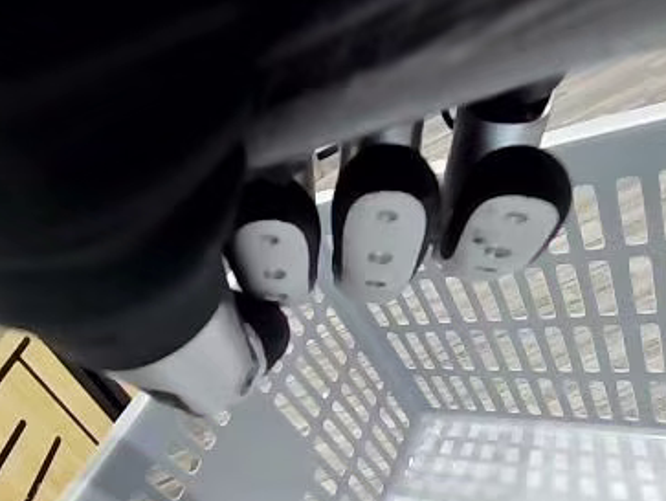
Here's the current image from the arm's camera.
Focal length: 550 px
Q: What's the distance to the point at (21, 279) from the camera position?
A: About 0.059 metres.
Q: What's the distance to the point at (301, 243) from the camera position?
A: About 0.098 metres.
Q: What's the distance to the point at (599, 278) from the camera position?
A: About 0.266 metres.
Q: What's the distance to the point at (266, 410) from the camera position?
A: About 0.281 metres.
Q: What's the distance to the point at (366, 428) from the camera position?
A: About 0.345 metres.
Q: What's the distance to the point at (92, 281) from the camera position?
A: About 0.062 metres.
